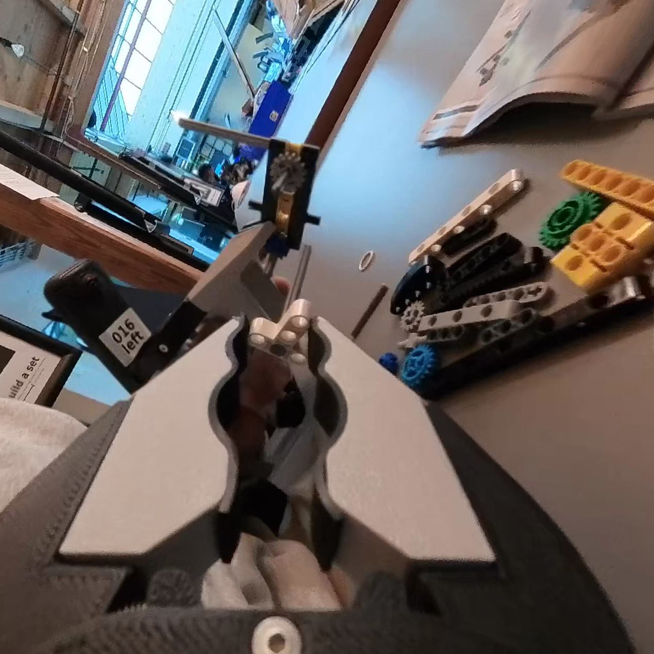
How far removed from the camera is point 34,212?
1.663 metres

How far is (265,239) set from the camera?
0.228 m

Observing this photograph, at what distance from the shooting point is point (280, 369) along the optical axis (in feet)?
0.959

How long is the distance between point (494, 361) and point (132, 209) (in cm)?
73.6

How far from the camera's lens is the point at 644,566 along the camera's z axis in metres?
0.100

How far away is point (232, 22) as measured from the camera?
5146 mm

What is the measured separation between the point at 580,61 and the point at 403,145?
8.33 inches

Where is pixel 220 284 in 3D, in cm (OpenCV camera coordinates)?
(-6.3, -2.3, 23.3)

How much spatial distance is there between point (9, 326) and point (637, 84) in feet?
2.577

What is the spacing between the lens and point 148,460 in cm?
7.4

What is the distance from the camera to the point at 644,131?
164mm

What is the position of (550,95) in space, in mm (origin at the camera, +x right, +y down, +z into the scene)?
(85, -90, 184)

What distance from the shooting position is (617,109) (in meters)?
0.173

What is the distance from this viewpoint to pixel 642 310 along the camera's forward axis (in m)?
0.131

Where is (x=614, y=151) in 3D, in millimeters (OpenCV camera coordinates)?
(102, -63, 171)

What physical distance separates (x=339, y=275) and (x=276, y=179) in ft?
0.543
